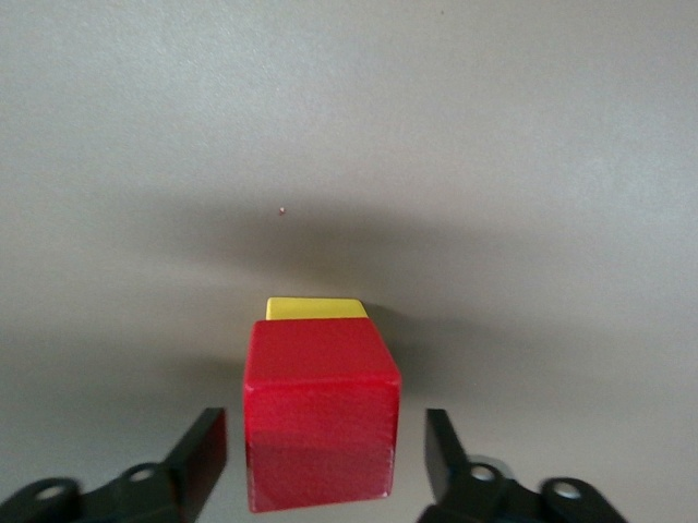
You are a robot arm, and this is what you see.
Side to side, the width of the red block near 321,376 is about 5cm.
